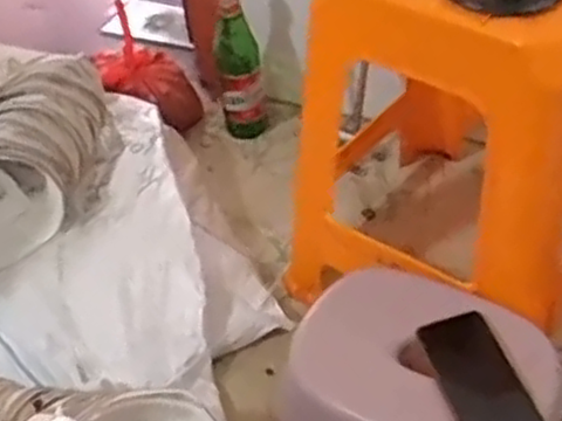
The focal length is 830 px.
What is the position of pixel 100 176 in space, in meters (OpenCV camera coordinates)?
(-0.265, -0.050, 1.253)

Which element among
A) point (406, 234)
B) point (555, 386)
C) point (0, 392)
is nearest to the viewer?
point (555, 386)

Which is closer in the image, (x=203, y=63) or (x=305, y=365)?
(x=305, y=365)

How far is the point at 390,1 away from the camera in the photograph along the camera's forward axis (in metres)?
0.81

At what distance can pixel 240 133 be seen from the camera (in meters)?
1.48

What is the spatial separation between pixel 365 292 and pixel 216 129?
65.7 centimetres

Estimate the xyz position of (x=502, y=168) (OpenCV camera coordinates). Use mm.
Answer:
(220, -41, 816)

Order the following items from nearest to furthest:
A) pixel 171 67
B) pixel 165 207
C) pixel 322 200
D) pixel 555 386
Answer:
1. pixel 555 386
2. pixel 322 200
3. pixel 165 207
4. pixel 171 67

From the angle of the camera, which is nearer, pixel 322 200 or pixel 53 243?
pixel 322 200

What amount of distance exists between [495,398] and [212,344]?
41.5 centimetres

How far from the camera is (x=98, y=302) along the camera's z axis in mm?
1067

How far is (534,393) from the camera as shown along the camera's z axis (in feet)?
2.60

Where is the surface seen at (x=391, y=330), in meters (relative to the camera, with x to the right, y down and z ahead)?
(0.117, 0.127, 0.876)

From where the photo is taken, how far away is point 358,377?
0.84m

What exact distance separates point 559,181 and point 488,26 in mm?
179

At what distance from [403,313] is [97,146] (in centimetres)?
58.8

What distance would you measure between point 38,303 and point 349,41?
0.50 meters

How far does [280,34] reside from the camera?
140.7 centimetres

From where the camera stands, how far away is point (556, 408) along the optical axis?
77.8 cm

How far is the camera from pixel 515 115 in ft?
2.57

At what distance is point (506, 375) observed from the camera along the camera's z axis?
32.10 inches

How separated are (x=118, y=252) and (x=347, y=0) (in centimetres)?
47.3
